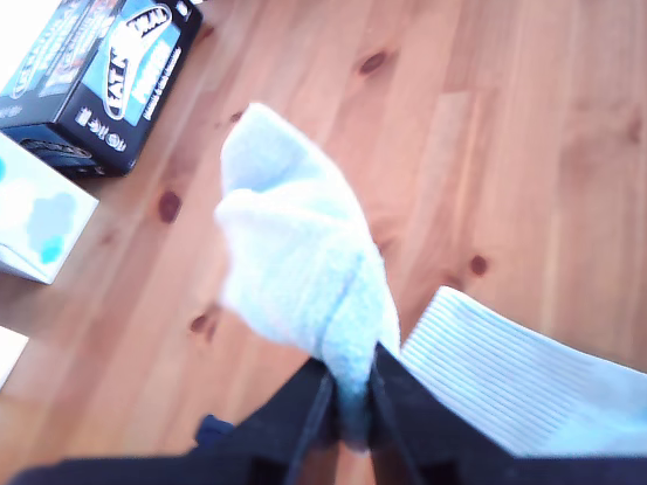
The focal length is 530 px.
Please report how much more distance separates the camera from the point at (381, 161) than from the point at (383, 373). Answer in millimeters. 304
Find the depth of the point at (408, 6). Answer in millimeters. 489
How much further from the camera does the point at (188, 161) appear to be than the point at (580, 96) (millimeters)? 164
Distance of the point at (474, 156) from the lens (millimeters)? 377
At what distance from the camera does the point at (328, 149) appear (millimeters)? 446
